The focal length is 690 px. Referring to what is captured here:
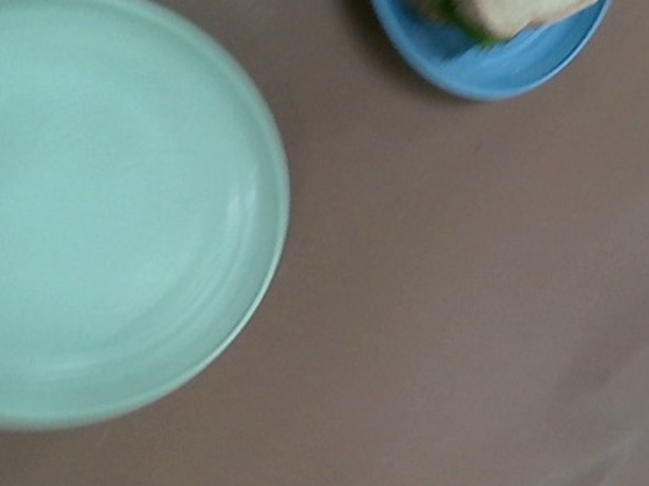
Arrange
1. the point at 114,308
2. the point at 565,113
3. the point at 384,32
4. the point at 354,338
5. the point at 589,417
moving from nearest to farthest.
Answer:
the point at 114,308 < the point at 384,32 < the point at 354,338 < the point at 565,113 < the point at 589,417

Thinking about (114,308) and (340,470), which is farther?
(340,470)

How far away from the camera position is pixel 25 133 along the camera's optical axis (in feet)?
1.026

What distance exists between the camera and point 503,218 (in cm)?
48.1

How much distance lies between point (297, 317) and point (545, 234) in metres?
0.209

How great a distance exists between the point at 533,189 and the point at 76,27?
31.7cm

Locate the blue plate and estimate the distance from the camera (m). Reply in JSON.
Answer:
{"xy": [497, 60], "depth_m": 0.422}

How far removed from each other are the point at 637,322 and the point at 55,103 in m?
0.518

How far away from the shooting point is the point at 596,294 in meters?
0.562

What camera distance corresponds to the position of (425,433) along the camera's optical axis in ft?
1.679

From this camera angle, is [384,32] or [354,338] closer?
[384,32]

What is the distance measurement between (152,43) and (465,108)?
7.97 inches

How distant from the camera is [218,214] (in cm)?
36.7

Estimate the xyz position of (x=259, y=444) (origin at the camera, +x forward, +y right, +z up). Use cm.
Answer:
(43.8, -4.1, -12.9)

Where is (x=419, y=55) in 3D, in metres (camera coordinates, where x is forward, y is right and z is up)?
(0.387, 0.054, 0.105)

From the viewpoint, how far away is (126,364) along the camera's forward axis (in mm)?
363

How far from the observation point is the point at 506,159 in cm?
46.4

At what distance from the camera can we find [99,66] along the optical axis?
1.041 ft
